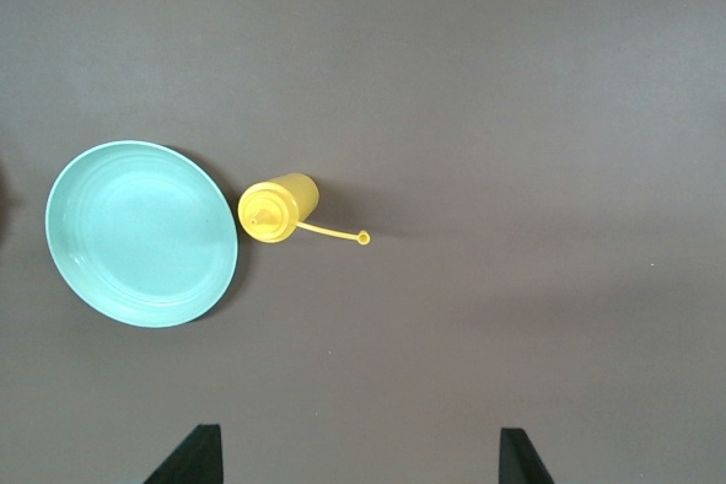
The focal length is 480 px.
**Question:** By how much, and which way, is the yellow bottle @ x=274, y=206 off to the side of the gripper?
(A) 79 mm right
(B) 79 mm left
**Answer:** B

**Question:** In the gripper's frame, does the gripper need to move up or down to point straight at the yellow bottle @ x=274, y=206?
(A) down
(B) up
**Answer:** B

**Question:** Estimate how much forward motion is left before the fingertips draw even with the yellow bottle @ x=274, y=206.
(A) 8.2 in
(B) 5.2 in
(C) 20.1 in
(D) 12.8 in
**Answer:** A

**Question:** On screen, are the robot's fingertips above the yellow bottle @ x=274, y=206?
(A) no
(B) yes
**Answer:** A

